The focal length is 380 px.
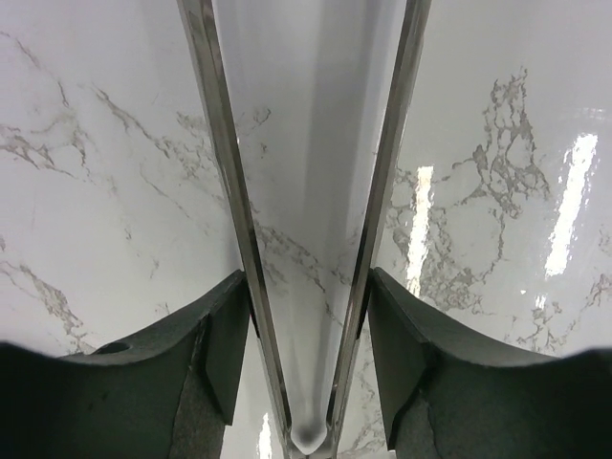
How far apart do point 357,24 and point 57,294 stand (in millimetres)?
161

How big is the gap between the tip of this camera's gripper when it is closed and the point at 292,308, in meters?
0.019

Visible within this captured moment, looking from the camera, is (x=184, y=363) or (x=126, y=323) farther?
(x=126, y=323)

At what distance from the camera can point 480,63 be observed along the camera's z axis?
12.6 centimetres

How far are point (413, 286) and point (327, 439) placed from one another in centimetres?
9.4

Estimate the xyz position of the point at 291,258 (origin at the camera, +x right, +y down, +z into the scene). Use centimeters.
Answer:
(-0.8, 1.1, 15.2)

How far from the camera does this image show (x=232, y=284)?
0.401ft

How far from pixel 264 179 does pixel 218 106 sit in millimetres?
30

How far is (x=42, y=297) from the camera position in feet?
0.525

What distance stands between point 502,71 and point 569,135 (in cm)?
3.5

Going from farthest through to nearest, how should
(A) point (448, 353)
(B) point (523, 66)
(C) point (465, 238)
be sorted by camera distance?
(C) point (465, 238), (B) point (523, 66), (A) point (448, 353)

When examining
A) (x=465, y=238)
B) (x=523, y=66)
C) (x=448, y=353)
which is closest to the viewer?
(x=448, y=353)

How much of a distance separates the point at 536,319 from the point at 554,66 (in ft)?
0.334

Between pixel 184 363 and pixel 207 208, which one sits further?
pixel 207 208

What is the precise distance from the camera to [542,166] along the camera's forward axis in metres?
0.138

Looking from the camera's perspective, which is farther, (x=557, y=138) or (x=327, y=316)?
(x=327, y=316)

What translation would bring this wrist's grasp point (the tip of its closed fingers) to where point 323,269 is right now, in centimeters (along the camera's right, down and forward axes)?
(0.7, -0.3, 0.4)

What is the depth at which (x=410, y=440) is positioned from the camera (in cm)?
8.5

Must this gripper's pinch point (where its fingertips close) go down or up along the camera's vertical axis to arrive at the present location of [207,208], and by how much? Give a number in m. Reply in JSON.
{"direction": "up", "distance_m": 0.027}

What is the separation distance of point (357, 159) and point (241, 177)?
0.143ft

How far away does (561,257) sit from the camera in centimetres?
15.1

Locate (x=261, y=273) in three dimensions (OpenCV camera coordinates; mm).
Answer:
(-21, 17, 154)

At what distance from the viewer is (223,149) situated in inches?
5.41

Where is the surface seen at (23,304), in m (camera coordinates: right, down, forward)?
(-0.125, 0.032, 0.161)

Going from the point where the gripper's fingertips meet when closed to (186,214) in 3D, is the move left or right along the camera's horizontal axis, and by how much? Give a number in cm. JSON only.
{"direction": "left", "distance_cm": 4.7}

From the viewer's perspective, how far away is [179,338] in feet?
0.264

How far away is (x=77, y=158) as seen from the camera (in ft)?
0.456
